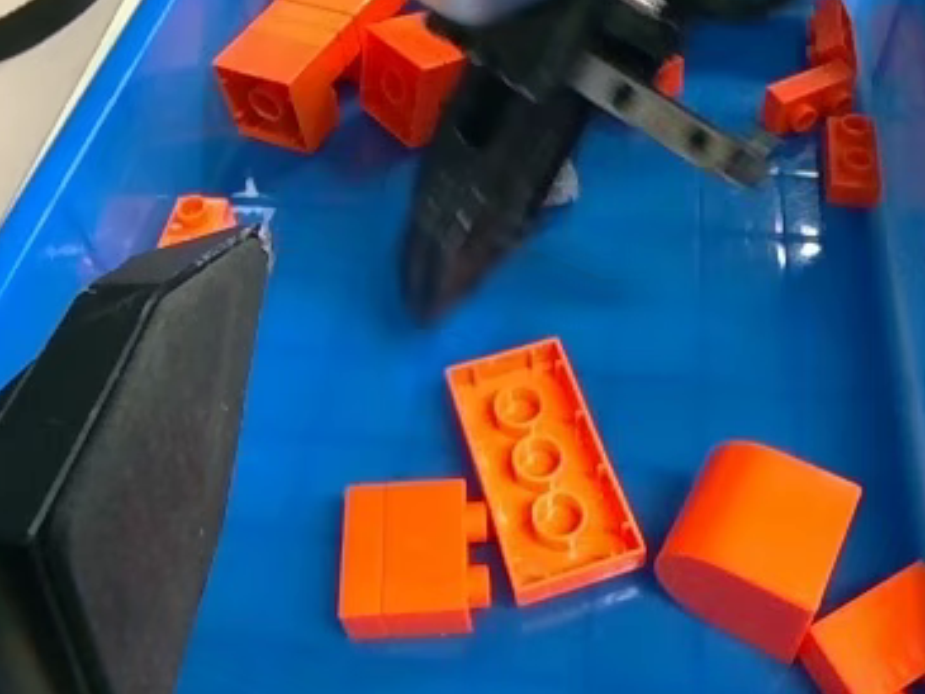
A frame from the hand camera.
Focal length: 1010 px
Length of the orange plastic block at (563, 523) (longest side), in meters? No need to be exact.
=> Around 0.06 m long.
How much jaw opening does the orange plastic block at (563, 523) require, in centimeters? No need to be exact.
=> 3 cm
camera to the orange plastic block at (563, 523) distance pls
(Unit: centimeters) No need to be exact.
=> It's 22 cm away.
